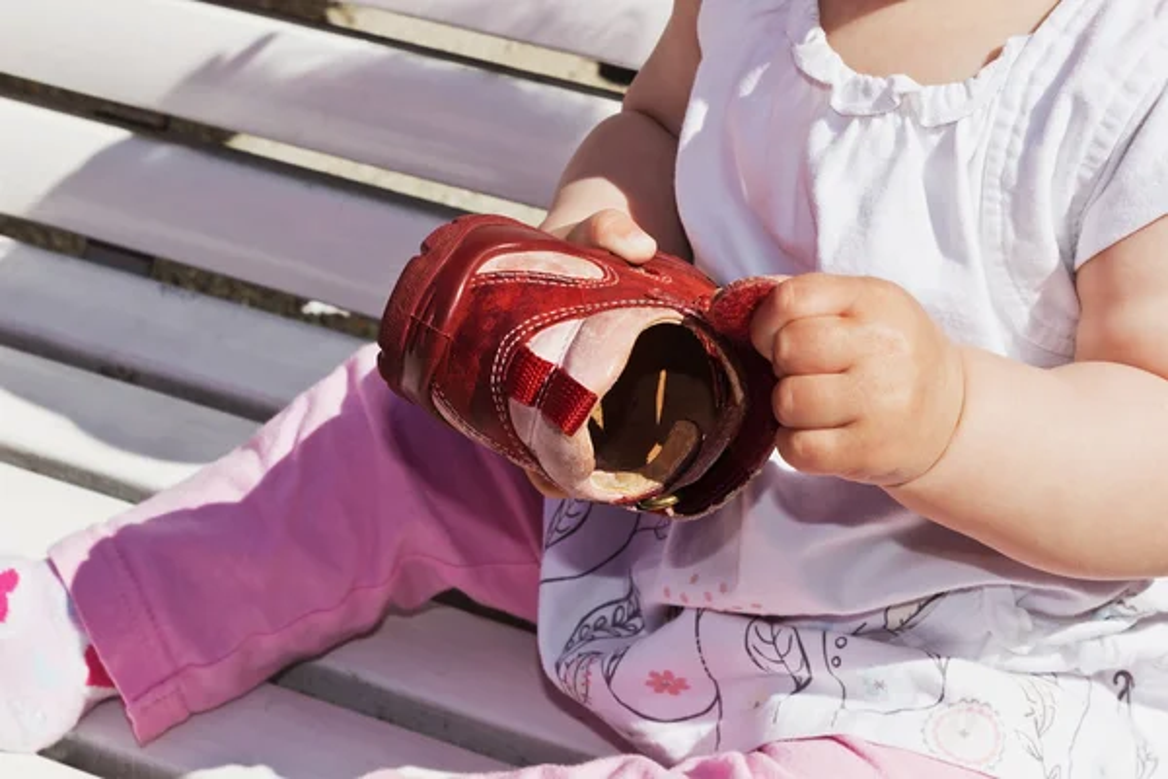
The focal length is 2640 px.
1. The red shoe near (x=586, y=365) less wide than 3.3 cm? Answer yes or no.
no
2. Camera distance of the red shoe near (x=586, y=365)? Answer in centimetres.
72.0
